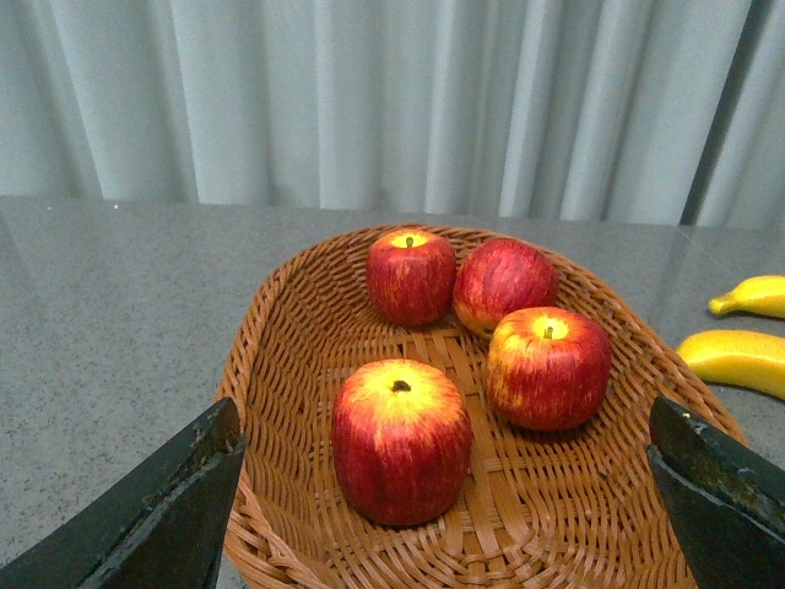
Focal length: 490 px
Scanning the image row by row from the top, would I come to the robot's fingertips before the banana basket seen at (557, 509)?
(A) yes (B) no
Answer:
A
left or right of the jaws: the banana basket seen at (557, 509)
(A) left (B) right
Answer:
B
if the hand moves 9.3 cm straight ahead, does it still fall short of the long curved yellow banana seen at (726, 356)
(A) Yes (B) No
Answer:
A
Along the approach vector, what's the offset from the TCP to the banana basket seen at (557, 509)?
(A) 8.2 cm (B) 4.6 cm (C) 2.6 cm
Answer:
A
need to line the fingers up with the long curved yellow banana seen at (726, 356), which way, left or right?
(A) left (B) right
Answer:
B
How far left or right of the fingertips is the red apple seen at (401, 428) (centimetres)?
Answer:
left by 0.5 cm
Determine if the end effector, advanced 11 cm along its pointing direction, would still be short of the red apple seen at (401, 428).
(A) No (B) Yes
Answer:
A
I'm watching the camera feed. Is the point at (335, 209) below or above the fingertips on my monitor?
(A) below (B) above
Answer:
B
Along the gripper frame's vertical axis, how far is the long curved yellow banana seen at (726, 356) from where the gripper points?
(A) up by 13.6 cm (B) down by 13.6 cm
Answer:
B
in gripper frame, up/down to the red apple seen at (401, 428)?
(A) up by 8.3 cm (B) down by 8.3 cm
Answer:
B
